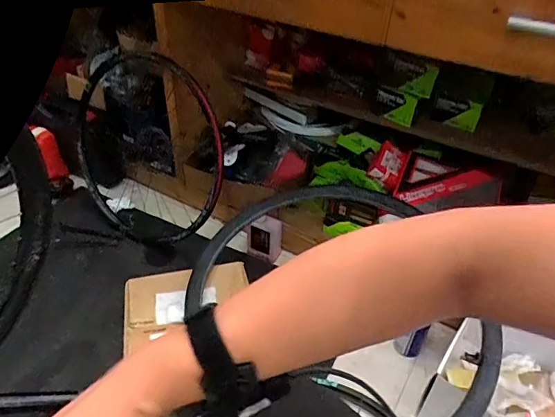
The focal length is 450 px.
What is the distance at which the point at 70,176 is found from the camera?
4.811ft

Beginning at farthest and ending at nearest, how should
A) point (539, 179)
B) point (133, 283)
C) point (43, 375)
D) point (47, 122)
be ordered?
point (47, 122), point (539, 179), point (133, 283), point (43, 375)

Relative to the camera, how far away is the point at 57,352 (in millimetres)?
912

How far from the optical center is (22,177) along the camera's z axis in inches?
34.28

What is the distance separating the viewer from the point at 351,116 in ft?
4.202

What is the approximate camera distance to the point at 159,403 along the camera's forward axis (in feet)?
0.921

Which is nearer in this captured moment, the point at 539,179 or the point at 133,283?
the point at 133,283

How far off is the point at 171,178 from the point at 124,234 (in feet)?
0.728

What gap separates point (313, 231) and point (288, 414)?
0.821 m

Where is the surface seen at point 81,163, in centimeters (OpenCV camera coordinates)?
(-63.4, -14.4, 144.2)

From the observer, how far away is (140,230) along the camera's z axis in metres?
1.342

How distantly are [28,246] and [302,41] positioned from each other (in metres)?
0.809

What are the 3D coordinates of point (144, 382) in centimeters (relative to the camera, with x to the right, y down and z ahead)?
(-8.4, 11.0, 28.2)

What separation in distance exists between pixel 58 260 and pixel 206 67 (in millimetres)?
693

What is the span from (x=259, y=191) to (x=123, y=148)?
47.8 cm

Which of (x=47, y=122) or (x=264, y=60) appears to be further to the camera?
(x=47, y=122)

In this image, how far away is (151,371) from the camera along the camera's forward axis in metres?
0.285

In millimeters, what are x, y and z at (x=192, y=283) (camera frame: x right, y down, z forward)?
(-194, 171, 1015)

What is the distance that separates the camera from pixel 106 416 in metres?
0.275

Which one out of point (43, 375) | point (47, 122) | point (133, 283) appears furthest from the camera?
point (47, 122)

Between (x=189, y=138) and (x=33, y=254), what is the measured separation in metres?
0.486

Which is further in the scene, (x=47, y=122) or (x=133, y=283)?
(x=47, y=122)

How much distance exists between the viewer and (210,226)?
138.7cm
